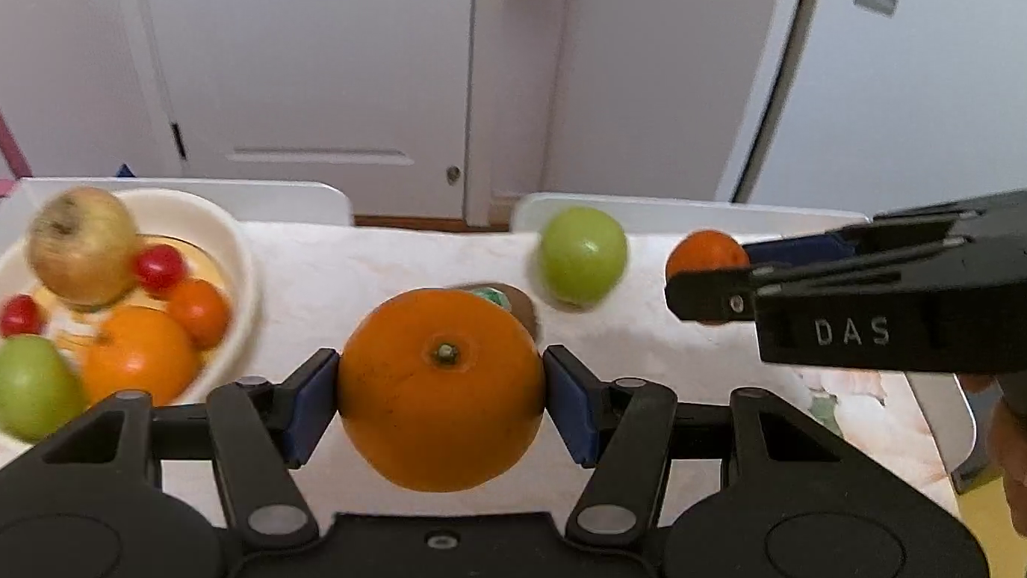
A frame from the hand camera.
* **estimated depth of the bowl near (166,212):** 34.2 centimeters.
* **width of the orange near (440,374) in scene:** 5.2 centimeters.
* **width (the green apple near (585,246)):** 5.1 centimeters.
* **the bowl near (166,212)–the orange near (440,374) distance:** 28.8 centimeters.
* **depth at the green apple near (585,246):** 30.1 centimeters.
* **depth at the orange near (440,374):** 12.8 centimeters.
